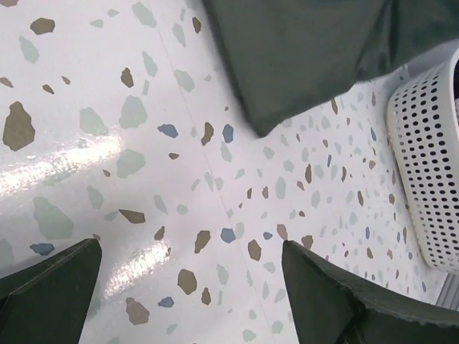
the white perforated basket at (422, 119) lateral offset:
0.293 m right
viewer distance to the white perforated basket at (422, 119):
0.407 m
